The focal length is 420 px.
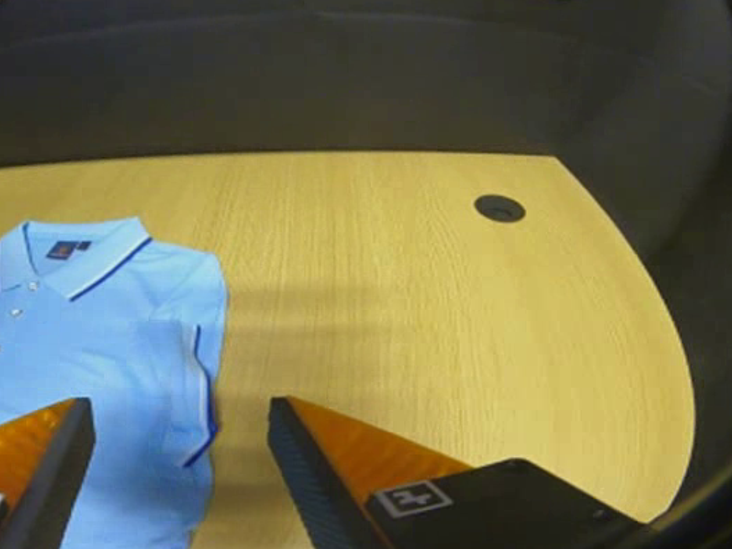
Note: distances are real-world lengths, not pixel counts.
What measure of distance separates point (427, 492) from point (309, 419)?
6.2 centimetres

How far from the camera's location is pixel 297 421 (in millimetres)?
133

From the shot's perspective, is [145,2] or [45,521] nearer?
[45,521]

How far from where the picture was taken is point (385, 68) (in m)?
0.437

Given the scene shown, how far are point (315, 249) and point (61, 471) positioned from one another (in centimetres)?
33.8

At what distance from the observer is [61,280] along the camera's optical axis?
310 mm

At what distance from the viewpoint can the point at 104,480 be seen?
0.202 metres

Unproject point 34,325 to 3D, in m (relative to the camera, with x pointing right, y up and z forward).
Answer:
(-0.271, -0.055, 0.269)

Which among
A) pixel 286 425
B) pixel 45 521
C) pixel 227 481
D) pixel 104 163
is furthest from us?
pixel 104 163

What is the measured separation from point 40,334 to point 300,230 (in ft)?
0.896

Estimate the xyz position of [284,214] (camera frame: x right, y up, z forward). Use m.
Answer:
(-0.087, 0.072, 0.438)

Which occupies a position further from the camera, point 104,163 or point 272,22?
point 104,163

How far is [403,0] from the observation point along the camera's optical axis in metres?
0.352

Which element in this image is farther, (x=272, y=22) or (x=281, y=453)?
(x=272, y=22)

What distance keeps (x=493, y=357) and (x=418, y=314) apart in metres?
0.083

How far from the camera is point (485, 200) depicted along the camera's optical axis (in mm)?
505

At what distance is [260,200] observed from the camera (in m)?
0.454

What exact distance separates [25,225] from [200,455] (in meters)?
0.358

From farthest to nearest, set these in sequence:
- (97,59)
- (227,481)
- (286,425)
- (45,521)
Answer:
(97,59) > (227,481) > (286,425) > (45,521)

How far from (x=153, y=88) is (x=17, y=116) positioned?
209 mm

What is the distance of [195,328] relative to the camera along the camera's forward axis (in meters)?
0.307

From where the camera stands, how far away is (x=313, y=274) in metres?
0.378

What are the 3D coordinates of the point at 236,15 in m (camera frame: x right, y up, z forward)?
(-0.099, 0.301, 0.342)
